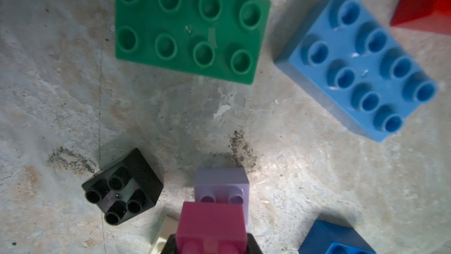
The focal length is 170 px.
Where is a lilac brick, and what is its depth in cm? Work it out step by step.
Location: (221, 184)
Edges: (194, 194), (248, 196)
Span in pixels = sqrt((248 - 194)^2 + (196 - 194)^2) = 54 px
Real span: about 3.2 cm
Distance = focal length * real span / span in pixels = 170 * 3.2 / 54 = 10.1 cm
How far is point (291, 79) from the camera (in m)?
0.097
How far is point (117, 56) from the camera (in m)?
0.079
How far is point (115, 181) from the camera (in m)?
0.097
